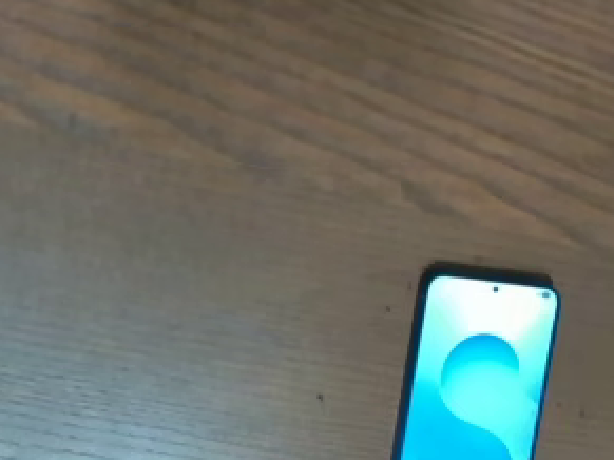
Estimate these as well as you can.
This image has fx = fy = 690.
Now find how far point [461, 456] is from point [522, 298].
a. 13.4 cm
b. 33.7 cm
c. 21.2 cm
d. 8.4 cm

d. 8.4 cm

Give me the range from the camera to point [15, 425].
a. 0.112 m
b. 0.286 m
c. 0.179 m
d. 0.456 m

b. 0.286 m

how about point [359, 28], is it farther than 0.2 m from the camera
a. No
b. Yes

b. Yes

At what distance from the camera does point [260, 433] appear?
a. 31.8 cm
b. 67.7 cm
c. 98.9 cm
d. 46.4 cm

a. 31.8 cm

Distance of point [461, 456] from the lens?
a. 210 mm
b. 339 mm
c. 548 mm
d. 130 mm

b. 339 mm

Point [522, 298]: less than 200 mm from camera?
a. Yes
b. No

b. No

